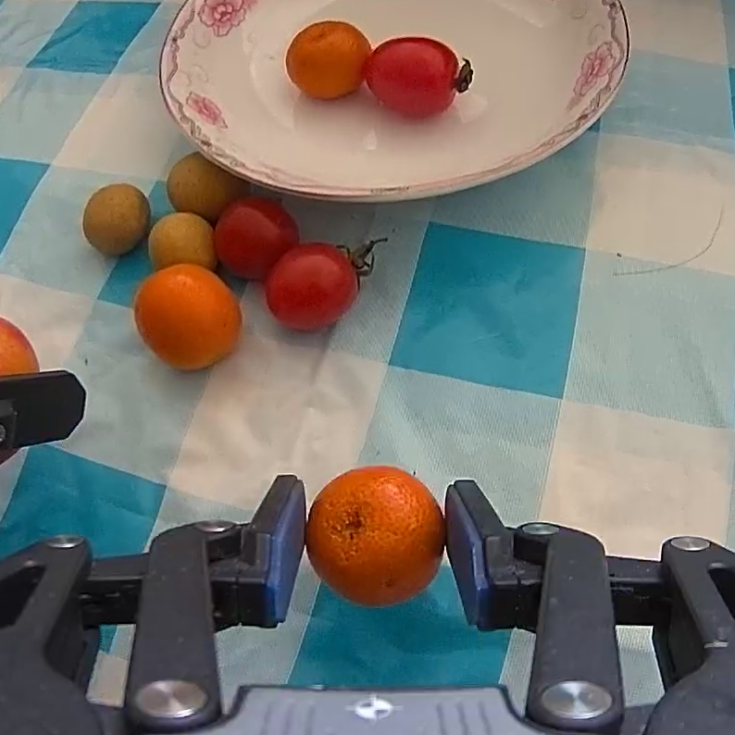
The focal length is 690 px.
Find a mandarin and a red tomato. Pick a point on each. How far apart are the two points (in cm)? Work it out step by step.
Mandarin: at (373, 533), depth ≈ 12.9 cm
Red tomato: at (255, 232), depth ≈ 22.3 cm
Offset across the image ≈ 8.2 cm
Depth offset = 22.3 - 12.9 = 9.4 cm
Total distance = sqrt(offset across the image^2 + depth offset^2) = sqrt(8.2^2 + 9.4^2) = 12.5 cm
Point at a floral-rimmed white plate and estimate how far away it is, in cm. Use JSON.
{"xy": [538, 23], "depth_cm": 27.0}
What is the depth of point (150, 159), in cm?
27.0
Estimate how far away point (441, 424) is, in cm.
20.7
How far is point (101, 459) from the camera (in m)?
0.212
